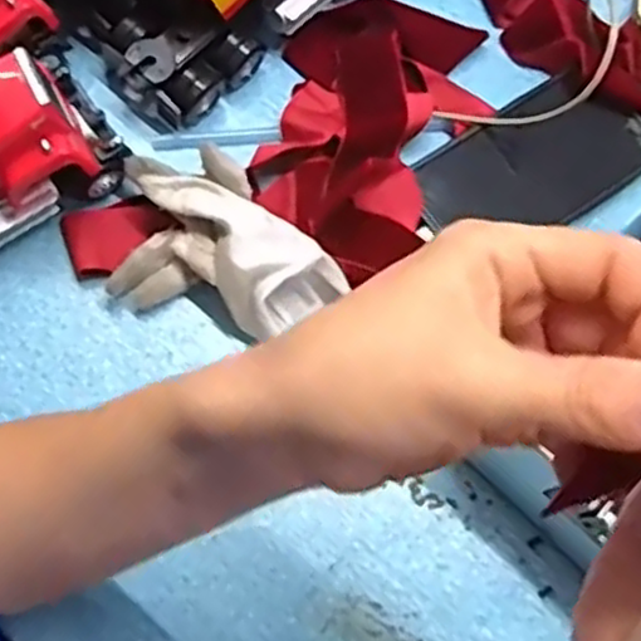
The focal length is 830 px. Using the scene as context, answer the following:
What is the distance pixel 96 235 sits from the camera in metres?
0.46

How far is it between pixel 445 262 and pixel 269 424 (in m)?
0.07

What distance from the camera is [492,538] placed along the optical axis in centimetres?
44.9

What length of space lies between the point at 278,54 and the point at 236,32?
0.04 metres

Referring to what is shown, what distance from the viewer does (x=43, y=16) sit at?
442 mm

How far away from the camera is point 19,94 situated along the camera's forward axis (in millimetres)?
383

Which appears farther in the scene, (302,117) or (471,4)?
(471,4)

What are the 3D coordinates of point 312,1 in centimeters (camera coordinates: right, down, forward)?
(-0.5, -20.0, 50.3)

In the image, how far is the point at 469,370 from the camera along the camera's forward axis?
0.666ft

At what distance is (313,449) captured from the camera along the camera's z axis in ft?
0.75

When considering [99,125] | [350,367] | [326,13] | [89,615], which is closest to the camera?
[350,367]

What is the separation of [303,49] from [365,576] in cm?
31.4

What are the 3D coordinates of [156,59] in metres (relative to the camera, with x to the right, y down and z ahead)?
(-0.096, -0.154, 0.466)

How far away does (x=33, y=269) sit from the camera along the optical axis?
1.491ft

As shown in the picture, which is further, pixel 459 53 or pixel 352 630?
pixel 459 53

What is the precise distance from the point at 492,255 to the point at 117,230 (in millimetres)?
286

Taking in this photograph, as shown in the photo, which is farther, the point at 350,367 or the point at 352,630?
the point at 352,630

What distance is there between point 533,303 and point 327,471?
0.242ft

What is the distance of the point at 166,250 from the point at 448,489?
0.20 metres

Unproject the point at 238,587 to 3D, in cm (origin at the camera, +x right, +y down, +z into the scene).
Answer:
(-4.2, 13.0, 42.2)

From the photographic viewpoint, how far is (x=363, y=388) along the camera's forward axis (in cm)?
21.1

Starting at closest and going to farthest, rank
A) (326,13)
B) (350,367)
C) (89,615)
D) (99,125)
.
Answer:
(350,367) → (89,615) → (99,125) → (326,13)

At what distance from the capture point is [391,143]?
49.5 cm
